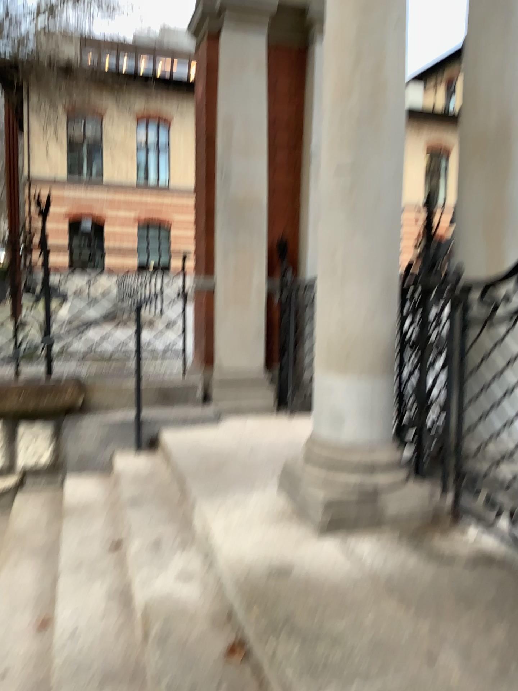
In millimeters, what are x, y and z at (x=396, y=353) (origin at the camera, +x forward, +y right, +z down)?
(2768, 671, 76)

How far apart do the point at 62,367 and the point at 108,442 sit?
27.8 inches

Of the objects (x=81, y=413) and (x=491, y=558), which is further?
(x=81, y=413)

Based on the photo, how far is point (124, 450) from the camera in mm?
4078

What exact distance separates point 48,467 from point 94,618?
206cm

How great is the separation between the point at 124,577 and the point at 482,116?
268cm

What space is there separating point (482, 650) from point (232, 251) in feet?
11.3

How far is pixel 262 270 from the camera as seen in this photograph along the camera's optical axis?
473cm

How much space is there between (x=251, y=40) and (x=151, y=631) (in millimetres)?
4158

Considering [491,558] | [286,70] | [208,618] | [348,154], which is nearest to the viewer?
[208,618]

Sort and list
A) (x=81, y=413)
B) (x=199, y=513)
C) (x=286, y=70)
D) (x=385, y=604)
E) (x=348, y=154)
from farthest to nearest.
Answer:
1. (x=286, y=70)
2. (x=81, y=413)
3. (x=199, y=513)
4. (x=348, y=154)
5. (x=385, y=604)

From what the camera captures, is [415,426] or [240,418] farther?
[240,418]

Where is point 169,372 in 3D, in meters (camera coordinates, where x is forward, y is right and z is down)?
(4.64, -0.71, 0.28)

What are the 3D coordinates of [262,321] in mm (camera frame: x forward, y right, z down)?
(4781, 32, -140)

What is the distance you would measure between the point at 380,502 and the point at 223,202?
2.81 metres

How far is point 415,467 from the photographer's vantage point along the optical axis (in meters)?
2.87

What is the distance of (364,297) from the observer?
2.53m

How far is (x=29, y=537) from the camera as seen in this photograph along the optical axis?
3355mm

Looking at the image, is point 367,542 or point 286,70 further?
point 286,70

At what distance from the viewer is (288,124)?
4.85 metres

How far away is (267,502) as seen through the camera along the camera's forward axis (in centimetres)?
276

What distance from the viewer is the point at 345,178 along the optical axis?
2.48 m

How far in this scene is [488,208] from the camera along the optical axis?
2707 millimetres
